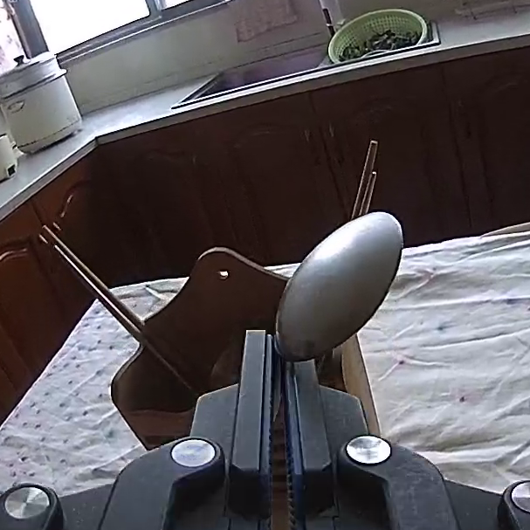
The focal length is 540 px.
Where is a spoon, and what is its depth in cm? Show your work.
Pixel: (338, 286)
Edge pixels: (279, 351), (398, 223)
Size in pixels = sqrt((398 - 279)**2 + (351 - 223)**2) = 175 px
True size ~ 3.7 cm
Depth = focal length * true size / size in pixels = 540 * 3.7 / 175 = 11.4 cm
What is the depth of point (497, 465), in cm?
31.7
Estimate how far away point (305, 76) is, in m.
1.413
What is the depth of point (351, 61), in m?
1.457
